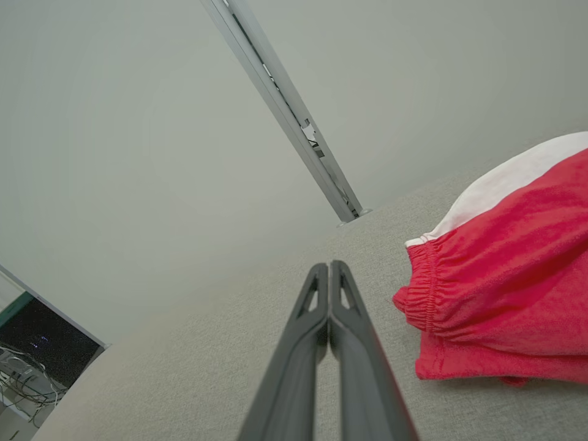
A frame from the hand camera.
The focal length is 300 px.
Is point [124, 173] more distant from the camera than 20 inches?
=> Yes
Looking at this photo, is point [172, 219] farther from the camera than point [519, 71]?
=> Yes
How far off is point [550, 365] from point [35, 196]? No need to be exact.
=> 43 inches
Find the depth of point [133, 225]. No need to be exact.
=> 34 inches
